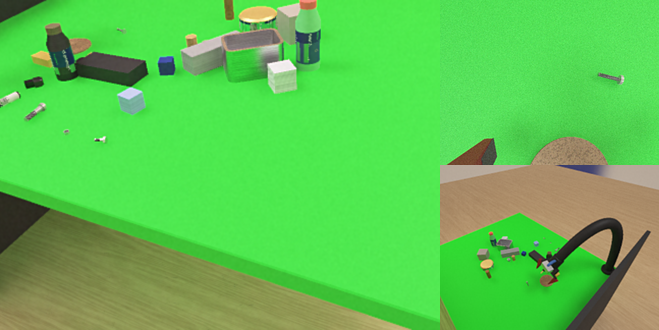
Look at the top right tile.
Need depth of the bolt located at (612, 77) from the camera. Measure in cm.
24.4 centimeters.

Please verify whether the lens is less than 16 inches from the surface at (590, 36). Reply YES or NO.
YES.

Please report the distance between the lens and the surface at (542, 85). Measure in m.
0.233 meters.

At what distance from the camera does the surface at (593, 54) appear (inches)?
10.0 inches.

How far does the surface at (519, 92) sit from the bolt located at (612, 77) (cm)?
10.8 centimeters.

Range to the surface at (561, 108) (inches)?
9.1 inches.

